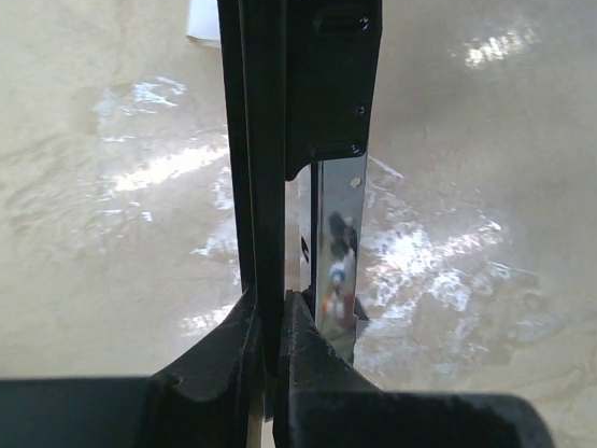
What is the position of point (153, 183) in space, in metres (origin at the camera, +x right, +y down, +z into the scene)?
(-0.069, -0.019, 0.200)

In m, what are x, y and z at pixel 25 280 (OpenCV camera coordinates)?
(-0.142, 0.029, 0.215)

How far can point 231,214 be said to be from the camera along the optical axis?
19.9 cm

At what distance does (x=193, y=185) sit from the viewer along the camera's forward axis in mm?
198

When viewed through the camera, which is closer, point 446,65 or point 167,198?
point 446,65

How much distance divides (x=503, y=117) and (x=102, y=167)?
0.185 metres

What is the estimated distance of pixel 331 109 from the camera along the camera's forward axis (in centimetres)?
9.9

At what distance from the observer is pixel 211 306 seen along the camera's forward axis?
208 millimetres

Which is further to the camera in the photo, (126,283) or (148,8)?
(126,283)

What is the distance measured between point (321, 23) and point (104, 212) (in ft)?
0.524

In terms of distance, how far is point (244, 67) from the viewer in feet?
0.278

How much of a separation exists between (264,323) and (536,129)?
0.482 feet

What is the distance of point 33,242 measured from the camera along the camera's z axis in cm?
21.1

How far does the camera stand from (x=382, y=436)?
0.031 metres

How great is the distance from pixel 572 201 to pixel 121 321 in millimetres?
222

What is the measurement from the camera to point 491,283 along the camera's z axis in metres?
0.192
